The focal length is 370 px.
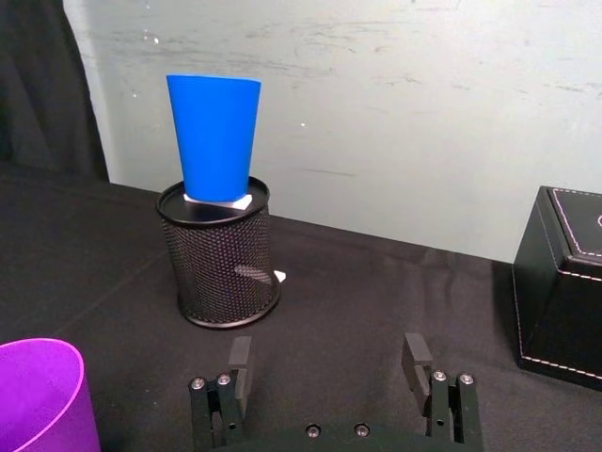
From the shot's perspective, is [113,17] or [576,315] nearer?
[576,315]

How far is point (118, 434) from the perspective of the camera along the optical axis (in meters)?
0.21

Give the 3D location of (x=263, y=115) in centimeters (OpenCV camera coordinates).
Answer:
(-7.2, -22.0, 73.2)

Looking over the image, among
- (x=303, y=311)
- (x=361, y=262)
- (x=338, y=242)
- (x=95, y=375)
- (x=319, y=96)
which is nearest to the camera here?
(x=95, y=375)

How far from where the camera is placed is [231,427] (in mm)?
123

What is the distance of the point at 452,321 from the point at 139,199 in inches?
16.47

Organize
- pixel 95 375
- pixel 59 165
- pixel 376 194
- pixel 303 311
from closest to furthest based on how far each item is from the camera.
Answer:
pixel 95 375 → pixel 303 311 → pixel 376 194 → pixel 59 165

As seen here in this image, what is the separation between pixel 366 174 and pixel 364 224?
10.7cm

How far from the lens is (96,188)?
0.54 meters

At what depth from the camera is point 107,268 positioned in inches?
14.30

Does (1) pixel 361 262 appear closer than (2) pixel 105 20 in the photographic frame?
Yes

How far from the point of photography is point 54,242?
1.329 feet

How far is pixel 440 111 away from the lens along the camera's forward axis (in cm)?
61.3

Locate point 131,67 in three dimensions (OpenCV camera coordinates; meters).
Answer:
(-0.366, -0.345, 0.797)

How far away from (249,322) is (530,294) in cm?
21.4

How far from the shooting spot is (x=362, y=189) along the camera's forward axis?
72.6 centimetres

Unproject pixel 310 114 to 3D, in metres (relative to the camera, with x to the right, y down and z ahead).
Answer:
(0.020, -0.211, 0.697)

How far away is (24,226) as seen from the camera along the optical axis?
1.431 feet

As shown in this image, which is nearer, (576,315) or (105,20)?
(576,315)

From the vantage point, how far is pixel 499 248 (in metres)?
0.68

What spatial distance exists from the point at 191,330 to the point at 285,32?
0.56 m

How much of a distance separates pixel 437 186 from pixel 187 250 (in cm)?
53.4

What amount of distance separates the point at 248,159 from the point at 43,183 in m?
0.46
